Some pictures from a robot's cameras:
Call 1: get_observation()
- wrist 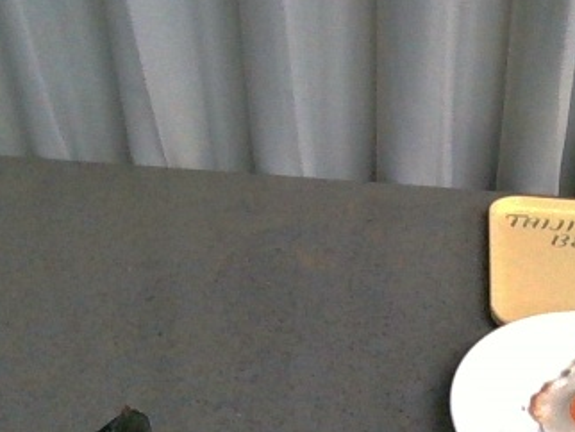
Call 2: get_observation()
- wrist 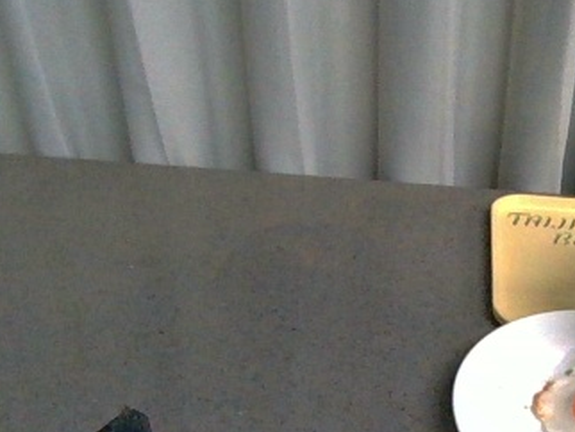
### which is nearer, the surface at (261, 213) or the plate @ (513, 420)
plate @ (513, 420)

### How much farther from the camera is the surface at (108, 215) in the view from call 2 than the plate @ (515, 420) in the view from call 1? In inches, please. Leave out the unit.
11.9

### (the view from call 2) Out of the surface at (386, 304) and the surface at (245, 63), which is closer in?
surface at (386, 304)

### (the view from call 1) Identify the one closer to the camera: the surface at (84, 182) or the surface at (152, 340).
surface at (152, 340)

